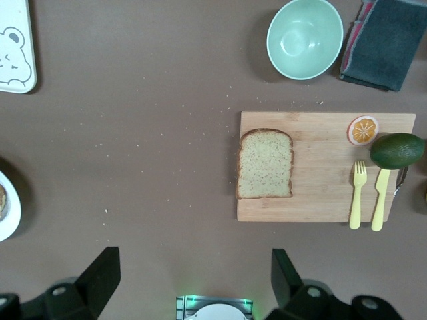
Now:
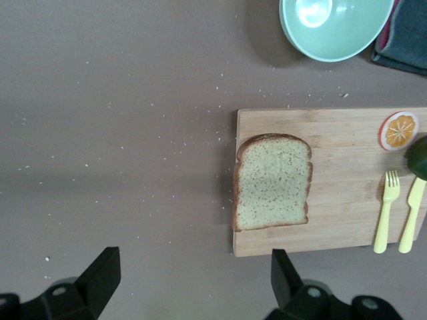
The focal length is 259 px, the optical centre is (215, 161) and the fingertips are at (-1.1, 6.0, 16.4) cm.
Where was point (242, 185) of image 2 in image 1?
[242, 163]
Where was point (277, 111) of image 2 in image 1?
[268, 112]
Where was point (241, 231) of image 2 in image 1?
[241, 198]
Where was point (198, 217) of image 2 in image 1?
[211, 188]
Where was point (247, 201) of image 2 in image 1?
[245, 176]
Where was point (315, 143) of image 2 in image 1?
[298, 137]
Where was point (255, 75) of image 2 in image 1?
[253, 87]
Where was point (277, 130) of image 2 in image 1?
[268, 126]
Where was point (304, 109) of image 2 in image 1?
[288, 112]
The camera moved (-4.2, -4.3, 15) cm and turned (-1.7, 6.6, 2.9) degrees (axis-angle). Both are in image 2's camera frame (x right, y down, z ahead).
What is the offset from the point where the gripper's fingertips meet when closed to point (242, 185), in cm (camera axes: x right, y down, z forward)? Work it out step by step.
Match in image 1: (242, 163)
Lens distortion: small
Corrected for the turn = (242, 163) rotated by (1.7, -6.6, -2.9) degrees = (212, 155)
Parallax in x = 212 - 242 = -30 px
Pixels from centre = 212 - 215 = -3 px
Depth = (focal length * move right - pixels from centre * move ahead) / parallax = (259 * (-4.2) - (-3) * 15) / (-30) = (-1087.8 - (-45)) / (-30) = -1042.8 / (-30) = 34.8 cm
Right of the camera = (x - centre x) * depth / focal length = (242 - 215) * 34.8 / 259 = 3.6 cm
Down from the camera = (y - centre y) * depth / focal length = (185 - 161) * 34.8 / 259 = 3.2 cm
From the fingertips = (right, down, depth) - fingertips = (3.6, 3.2, 34.8) - (-1.1, 6.0, 16.4) = (4.7, -2.8, 18.4) cm
Is that point where the fingertips would close? no
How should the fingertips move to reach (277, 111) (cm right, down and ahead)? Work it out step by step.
Match in image 1: (268, 112)
Lens distortion: small
Corrected for the turn = (268, 112) rotated by (1.7, -6.6, -2.9) degrees = (235, 103)
Parallax in x = 235 - 277 = -42 px
Pixels from centre = 235 - 215 = 20 px
Depth = (focal length * move right - pixels from centre * move ahead) / parallax = (259 * (-4.2) - 20 * 15) / (-42) = (-1087.8 - 300) / (-42) = -1387.8 / (-42) = 33.0 cm
Right of the camera = (x - centre x) * depth / focal length = (277 - 215) * 33.0 / 259 = 7.9 cm
Down from the camera = (y - centre y) * depth / focal length = (111 - 161) * 33.0 / 259 = -6.4 cm
From the fingertips = (right, down, depth) - fingertips = (7.9, -6.4, 33.0) - (-1.1, 6.0, 16.4) = (9.0, -12.4, 16.6) cm
Is that point where the fingertips would close? no
